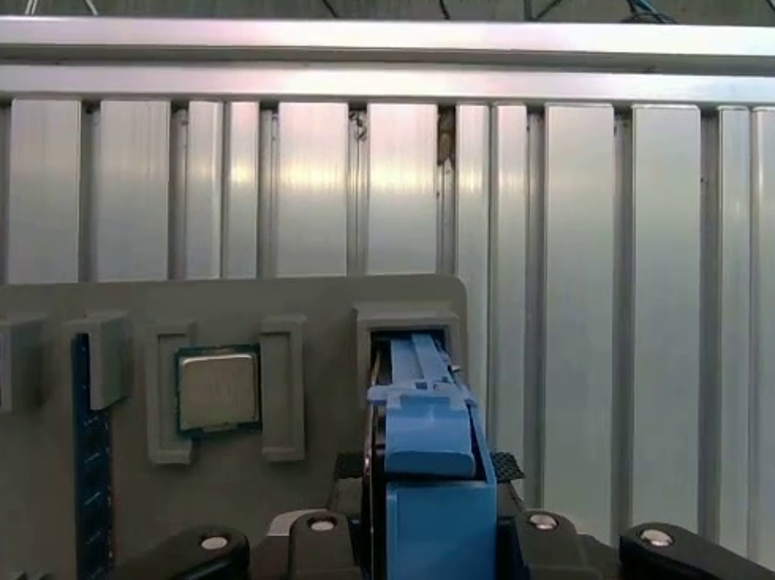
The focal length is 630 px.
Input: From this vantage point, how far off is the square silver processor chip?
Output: About 10.3 in.
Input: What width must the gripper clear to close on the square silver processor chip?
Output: About 1.3 in.
